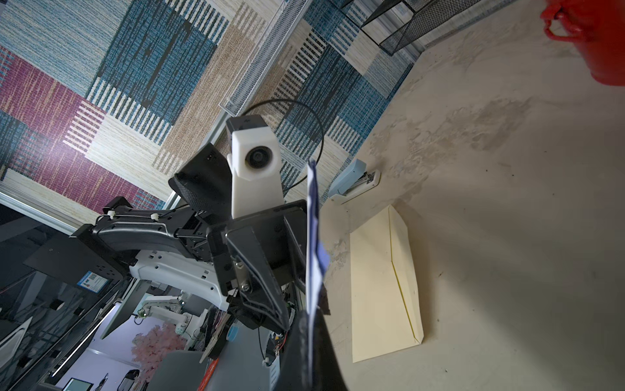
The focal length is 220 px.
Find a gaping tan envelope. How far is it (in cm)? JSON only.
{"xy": [387, 327], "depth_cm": 29.3}
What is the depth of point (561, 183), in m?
0.213
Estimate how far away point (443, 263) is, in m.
0.273
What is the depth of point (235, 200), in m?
0.203
